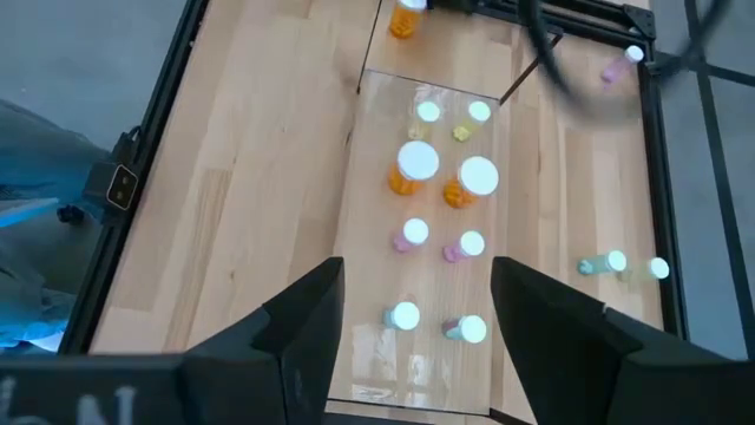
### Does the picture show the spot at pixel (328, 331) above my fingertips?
no

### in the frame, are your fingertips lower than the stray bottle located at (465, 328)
no

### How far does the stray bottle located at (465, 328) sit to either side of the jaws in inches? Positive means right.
3.0

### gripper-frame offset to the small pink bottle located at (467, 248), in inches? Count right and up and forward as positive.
3.3, -4.7, 10.3

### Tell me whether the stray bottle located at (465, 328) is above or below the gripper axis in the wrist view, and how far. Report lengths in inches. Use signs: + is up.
-7.2

